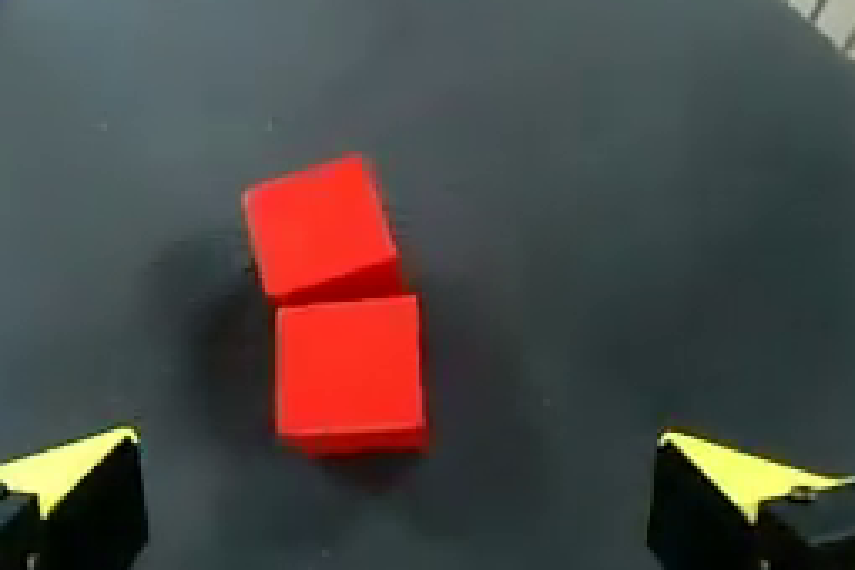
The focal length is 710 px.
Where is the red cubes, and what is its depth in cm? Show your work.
Pixel: (333, 320)
Edge pixels: (276, 378), (420, 370)
Size in pixels = sqrt((420 - 276)^2 + (378 - 370)^2) = 144 px
Actual size: about 3.1 cm
Depth = focal length * actual size / size in pixels = 710 * 3.1 / 144 = 15.3 cm
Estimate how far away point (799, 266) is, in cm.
18.4
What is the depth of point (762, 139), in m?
0.207
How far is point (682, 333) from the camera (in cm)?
17.8
